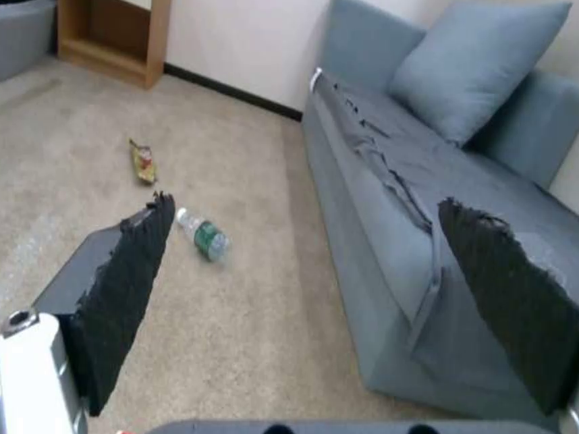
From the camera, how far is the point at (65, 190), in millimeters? 841 millimeters
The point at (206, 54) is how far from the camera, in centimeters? 180.7 centimeters
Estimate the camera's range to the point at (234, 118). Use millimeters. 1654 millimeters
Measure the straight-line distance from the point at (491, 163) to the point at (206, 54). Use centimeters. 145.0 centimeters
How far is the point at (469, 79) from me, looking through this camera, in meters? 1.244 meters
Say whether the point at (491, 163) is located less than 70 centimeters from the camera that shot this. Nope
